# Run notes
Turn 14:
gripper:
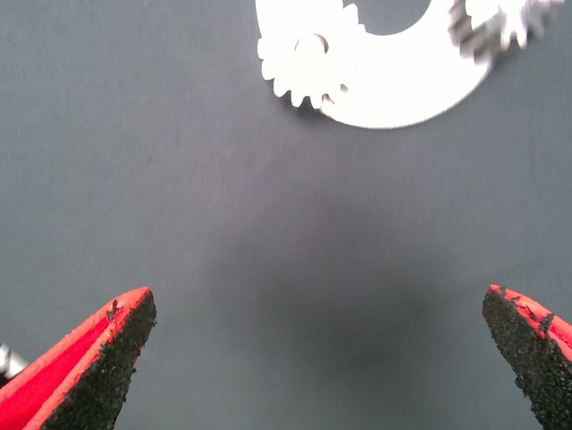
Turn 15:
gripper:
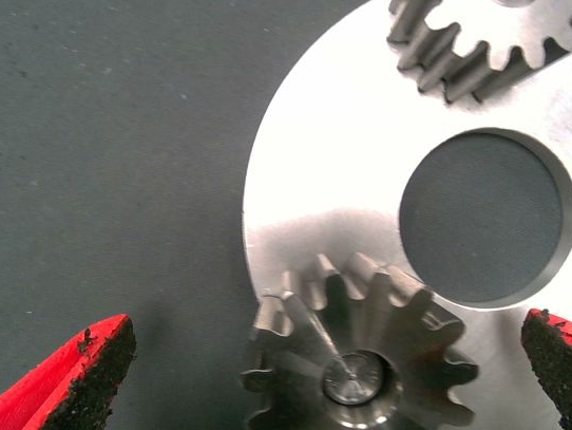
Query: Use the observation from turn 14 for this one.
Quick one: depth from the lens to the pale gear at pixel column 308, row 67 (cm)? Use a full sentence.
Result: The pale gear at pixel column 308, row 67 appears at a camera distance of 18.2 centimeters.
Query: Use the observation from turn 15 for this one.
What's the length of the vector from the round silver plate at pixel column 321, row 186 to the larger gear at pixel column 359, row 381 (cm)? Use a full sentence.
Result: Between the round silver plate at pixel column 321, row 186 and the larger gear at pixel column 359, row 381, the distance is 5.0 centimeters.
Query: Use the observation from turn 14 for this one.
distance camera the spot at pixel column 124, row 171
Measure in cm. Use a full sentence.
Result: The distance between the lens and the spot at pixel column 124, row 171 is 21.0 centimeters.
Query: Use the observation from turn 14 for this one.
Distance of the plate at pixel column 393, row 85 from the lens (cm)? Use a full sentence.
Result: The plate at pixel column 393, row 85 has a depth from the camera of 18.3 centimeters.
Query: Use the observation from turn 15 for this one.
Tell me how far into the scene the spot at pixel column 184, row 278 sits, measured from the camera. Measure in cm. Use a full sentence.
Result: Looking through the camera, the spot at pixel column 184, row 278 is about 11.9 centimeters away.
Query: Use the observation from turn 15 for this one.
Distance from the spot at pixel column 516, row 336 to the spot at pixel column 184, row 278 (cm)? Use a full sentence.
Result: The estimated distance from the spot at pixel column 516, row 336 to the spot at pixel column 184, row 278 is 9.7 centimeters.
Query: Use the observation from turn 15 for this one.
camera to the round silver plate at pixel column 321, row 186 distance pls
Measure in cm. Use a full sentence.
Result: The depth of the round silver plate at pixel column 321, row 186 is 11.0 centimeters.
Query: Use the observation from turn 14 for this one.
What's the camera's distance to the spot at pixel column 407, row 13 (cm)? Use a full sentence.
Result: The z-distance from the camera to the spot at pixel column 407, row 13 is 18.0 centimeters.
